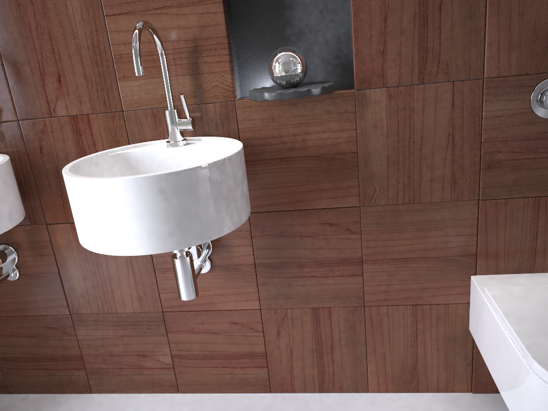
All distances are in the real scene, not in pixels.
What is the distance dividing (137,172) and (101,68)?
296mm

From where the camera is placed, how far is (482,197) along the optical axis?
1.27 meters

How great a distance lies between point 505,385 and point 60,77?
138cm

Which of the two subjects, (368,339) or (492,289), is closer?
(492,289)

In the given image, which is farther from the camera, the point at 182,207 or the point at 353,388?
the point at 353,388

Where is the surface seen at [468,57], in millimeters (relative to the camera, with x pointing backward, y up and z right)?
(-1166, 364, 478)

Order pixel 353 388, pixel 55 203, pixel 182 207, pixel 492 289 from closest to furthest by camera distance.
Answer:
1. pixel 182 207
2. pixel 492 289
3. pixel 55 203
4. pixel 353 388

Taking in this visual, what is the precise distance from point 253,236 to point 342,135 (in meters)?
0.39

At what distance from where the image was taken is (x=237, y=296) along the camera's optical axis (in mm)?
1460

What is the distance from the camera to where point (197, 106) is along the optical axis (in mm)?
1281

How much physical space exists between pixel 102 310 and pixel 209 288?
0.37 metres

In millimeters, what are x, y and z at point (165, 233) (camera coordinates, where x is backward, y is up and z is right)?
(-966, -57, -222)

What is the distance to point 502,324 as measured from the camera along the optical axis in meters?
1.11

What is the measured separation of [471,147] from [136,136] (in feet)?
2.97

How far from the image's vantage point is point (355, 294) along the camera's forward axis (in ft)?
4.63

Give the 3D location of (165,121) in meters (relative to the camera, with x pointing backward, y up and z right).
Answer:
(-1.24, 0.22, -0.28)

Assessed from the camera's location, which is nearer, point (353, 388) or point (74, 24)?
point (74, 24)

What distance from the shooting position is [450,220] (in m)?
1.30

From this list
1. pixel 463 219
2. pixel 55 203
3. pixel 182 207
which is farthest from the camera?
pixel 55 203

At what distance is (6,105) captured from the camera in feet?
4.40

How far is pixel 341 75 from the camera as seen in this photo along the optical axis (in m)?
1.32

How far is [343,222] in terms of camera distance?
1.34 metres

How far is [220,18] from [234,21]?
0.12 metres
